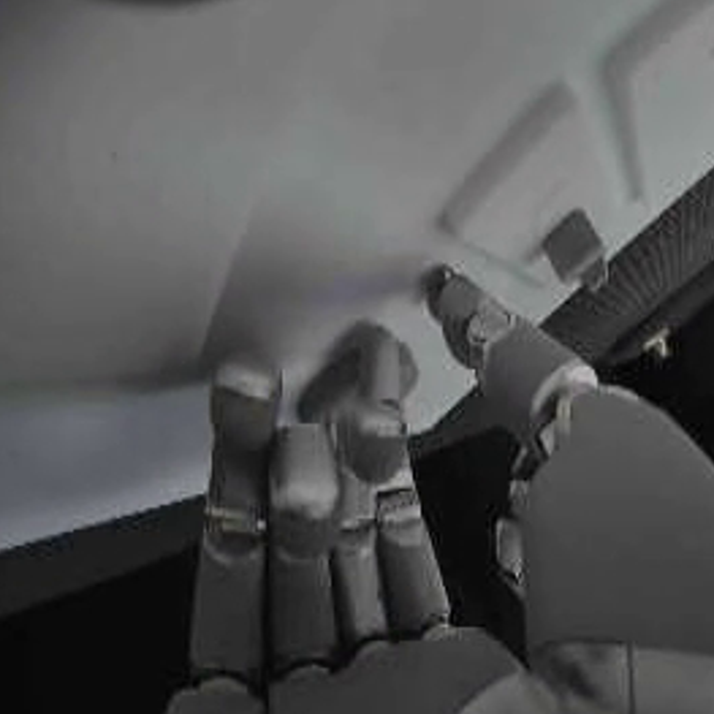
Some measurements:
For point (433, 232) versus point (609, 42), closer to the camera is point (609, 42).
The distance from point (658, 118) to point (199, 476) is 0.232m.
Looking through the camera, point (289, 229) is about 0.094m away.
